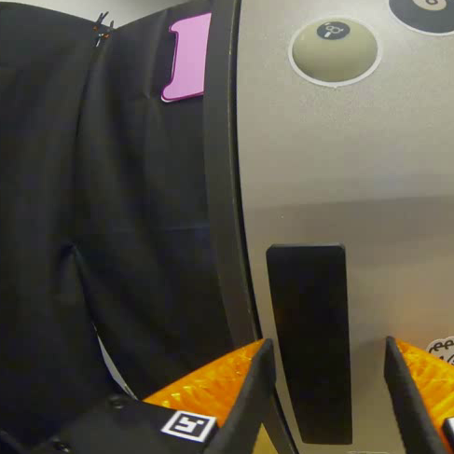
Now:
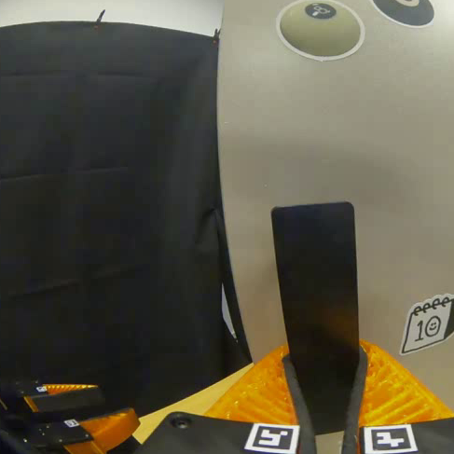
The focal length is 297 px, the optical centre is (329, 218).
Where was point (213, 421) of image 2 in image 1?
on the gripper
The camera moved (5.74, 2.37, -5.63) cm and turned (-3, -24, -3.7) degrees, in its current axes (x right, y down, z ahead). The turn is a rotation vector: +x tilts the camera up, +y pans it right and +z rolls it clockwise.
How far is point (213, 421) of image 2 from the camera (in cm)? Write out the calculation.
In image 1: it moves with the camera, so can't triangulate
Estimated depth: about 6.1 cm
